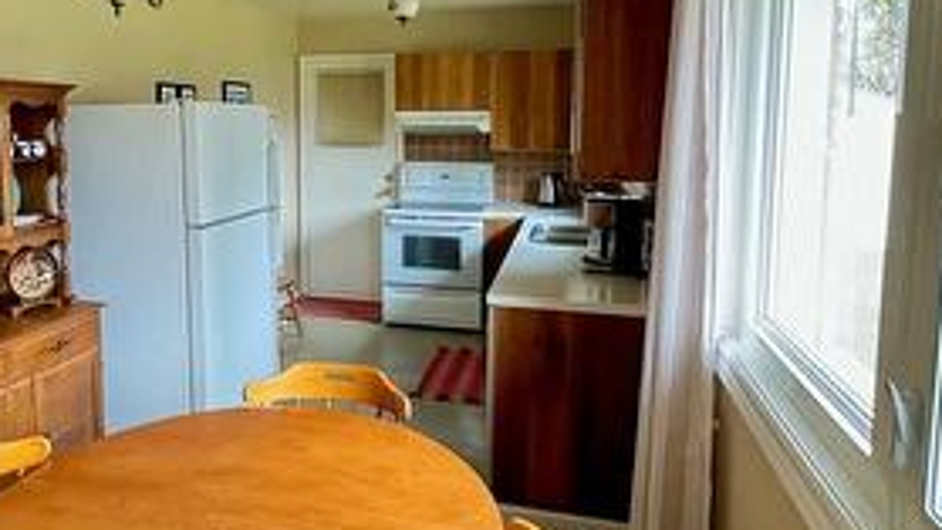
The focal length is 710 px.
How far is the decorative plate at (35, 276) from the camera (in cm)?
277.0
